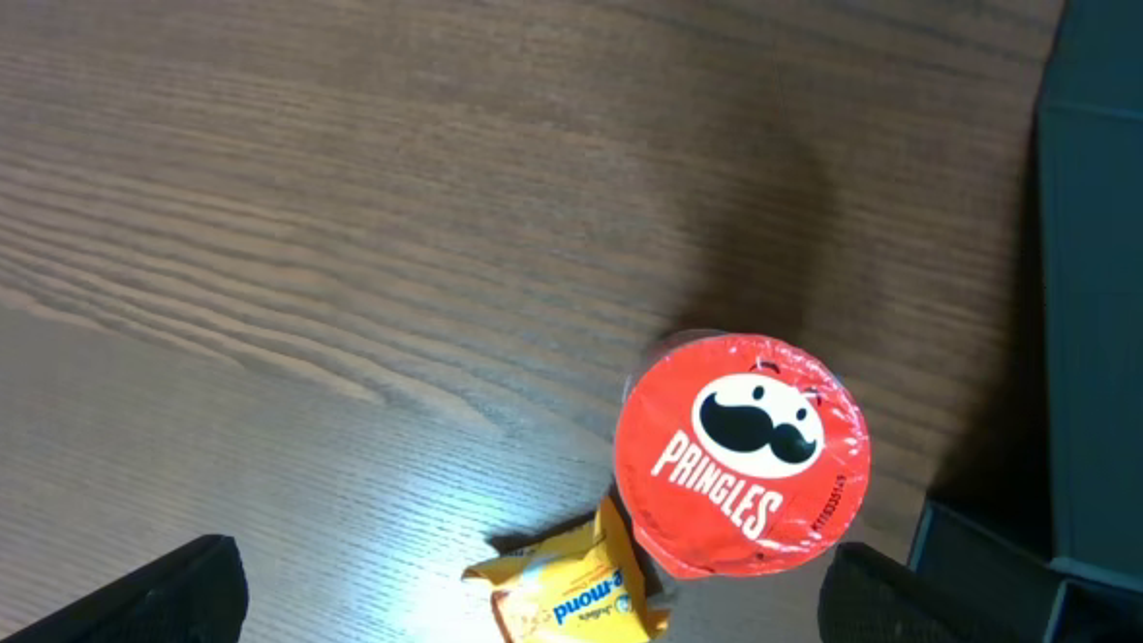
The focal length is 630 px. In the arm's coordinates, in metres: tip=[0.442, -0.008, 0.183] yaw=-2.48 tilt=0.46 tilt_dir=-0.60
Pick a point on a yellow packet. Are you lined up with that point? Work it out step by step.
Yellow packet: pixel (572, 616)
Spot straight below the gripper: (588, 417)
Gap right in the picture ≈ -0.004 m
Gap up in the picture ≈ -0.080 m
Picture right, in the arm's axes = (cos(yaw), sin(yaw)) = (cos(-2.48), sin(-2.48)) = (-0.789, -0.614)
Picture up, in the arm's axes = (-sin(yaw), cos(yaw)) = (0.614, -0.789)
Move = gap right * picture right + gap up * picture up = -0.004 * (-0.789, -0.614) + (-0.080) * (0.614, -0.789) = (-0.046, 0.066) m
Goal = tip + move = (0.442, -0.008) + (-0.046, 0.066) = (0.396, 0.058) m
Distance to move = sqrt((-0.046)^2 + 0.066^2) = 0.080 m
Lined up (within 0.02 m)? 0.080 >= 0.02, so no
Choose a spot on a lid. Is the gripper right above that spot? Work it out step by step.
Lid: pixel (741, 444)
Spot straight below the gripper: (588, 417)
Gap right in the picture ≈ 0.049 m
Gap up in the picture ≈ 0.006 m, ignoring height (the point only appears below the landing spot because of the viewpoint)
Picture right, in the arm's axes = (cos(yaw), sin(yaw)) = (cos(-2.48), sin(-2.48)) = (-0.789, -0.614)
Picture up, in the arm's axes = (-sin(yaw), cos(yaw)) = (0.614, -0.789)
Move = gap right * picture right + gap up * picture up = 0.049 * (-0.789, -0.614) + 0.006 * (0.614, -0.789) = (-0.035, -0.035) m
Goal = tip + move = (0.442, -0.008) + (-0.035, -0.035) = (0.407, -0.043) m
Distance to move = sqrt((-0.035)^2 + (-0.035)^2) = 0.049 m
Lined up (within 0.02 m)? 0.049 >= 0.02, so no
